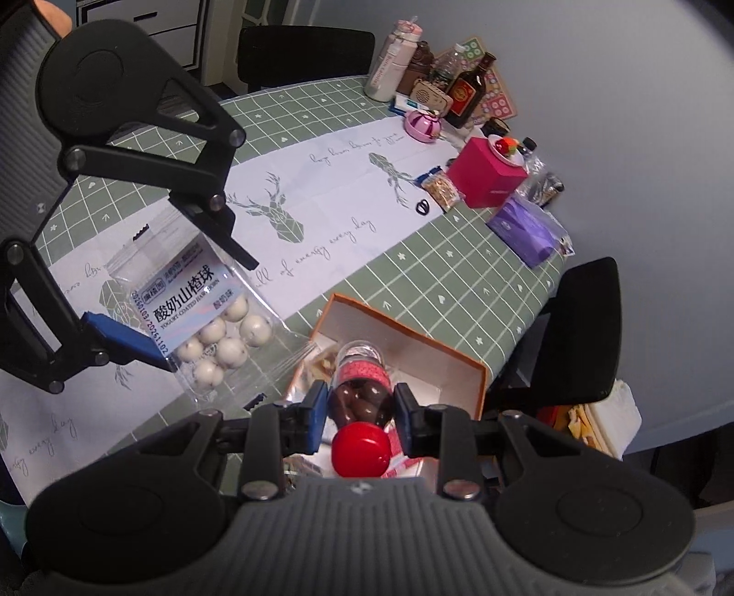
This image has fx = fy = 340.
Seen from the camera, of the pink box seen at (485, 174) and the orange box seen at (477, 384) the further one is the pink box.
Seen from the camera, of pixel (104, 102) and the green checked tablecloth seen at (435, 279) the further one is the green checked tablecloth seen at (435, 279).
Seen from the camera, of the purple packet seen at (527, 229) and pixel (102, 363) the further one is the purple packet seen at (527, 229).
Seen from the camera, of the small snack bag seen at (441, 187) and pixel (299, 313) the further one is the small snack bag seen at (441, 187).
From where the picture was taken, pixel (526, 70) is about 26 in away.
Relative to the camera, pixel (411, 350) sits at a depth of 17 in.
